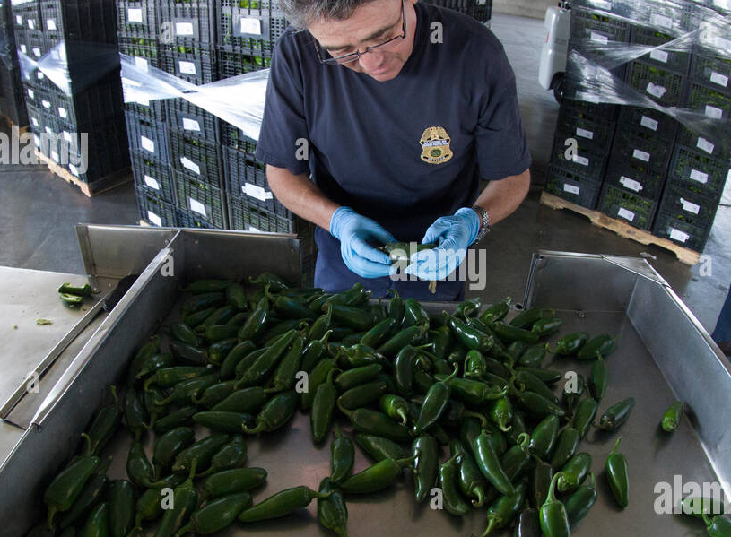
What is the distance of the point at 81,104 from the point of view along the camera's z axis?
636 cm

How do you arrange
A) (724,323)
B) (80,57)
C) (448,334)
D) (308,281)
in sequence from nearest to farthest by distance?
(448,334)
(724,323)
(308,281)
(80,57)

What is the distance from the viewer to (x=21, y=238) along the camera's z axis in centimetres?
575

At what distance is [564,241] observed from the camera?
19.5ft

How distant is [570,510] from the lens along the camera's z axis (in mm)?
1522

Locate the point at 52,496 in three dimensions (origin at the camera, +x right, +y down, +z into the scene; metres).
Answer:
(-0.70, 0.52, 1.54)

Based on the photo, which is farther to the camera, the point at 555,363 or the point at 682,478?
the point at 555,363

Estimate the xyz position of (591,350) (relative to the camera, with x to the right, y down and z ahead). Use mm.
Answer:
(731, 264, 2046)

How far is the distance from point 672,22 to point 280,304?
466cm

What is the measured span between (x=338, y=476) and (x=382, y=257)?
776 mm

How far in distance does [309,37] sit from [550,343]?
1.30m

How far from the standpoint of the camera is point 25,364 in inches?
91.5

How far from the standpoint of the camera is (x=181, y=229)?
2.33 m

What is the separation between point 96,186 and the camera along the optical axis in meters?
6.63

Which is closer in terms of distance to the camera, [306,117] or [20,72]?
[306,117]

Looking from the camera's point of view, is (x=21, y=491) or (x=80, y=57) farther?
(x=80, y=57)

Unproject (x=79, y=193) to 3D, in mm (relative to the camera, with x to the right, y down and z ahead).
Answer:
(-2702, -701, 6684)

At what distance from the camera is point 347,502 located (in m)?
1.60

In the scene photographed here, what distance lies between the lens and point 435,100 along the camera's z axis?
7.27 ft

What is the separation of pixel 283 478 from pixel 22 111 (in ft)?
25.3

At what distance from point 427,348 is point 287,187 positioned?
2.92 feet

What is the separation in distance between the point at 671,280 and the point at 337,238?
4.05 metres

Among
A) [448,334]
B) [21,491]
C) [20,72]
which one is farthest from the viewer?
[20,72]
